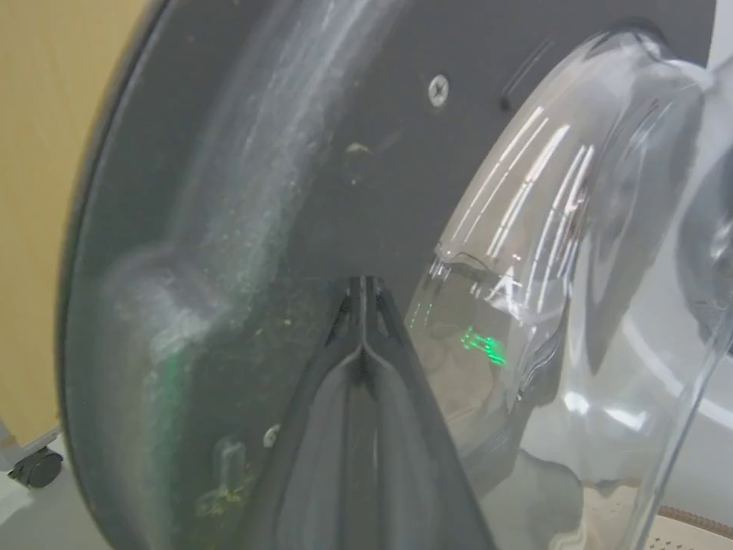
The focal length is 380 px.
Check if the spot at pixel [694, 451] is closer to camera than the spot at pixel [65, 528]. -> yes
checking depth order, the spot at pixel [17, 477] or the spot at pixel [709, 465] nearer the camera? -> Closer: the spot at pixel [709, 465]
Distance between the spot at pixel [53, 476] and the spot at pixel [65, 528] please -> 0.114 m or so.
